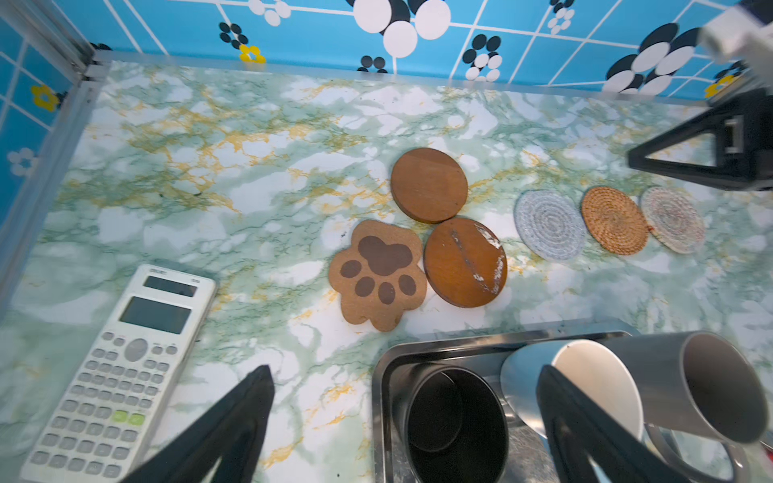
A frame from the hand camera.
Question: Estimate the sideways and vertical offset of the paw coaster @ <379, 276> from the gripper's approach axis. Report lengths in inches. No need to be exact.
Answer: left by 1 in and down by 4 in

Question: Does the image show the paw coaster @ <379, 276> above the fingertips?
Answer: yes

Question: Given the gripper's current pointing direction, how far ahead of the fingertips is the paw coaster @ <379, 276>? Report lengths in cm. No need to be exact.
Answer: 20 cm

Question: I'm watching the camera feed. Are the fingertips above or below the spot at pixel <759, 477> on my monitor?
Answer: above

